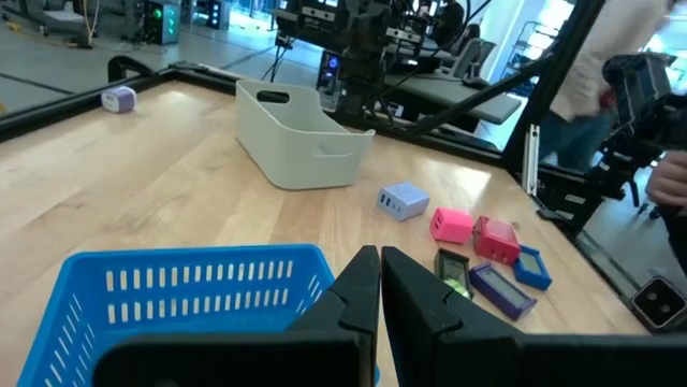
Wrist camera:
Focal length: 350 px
Compared with the pink block at column 452, row 221, the jaws are further to the left in the image.
To line up with the gripper, the red block at column 497, row 245 should be shifted sideways, as seen in the image, to the left.
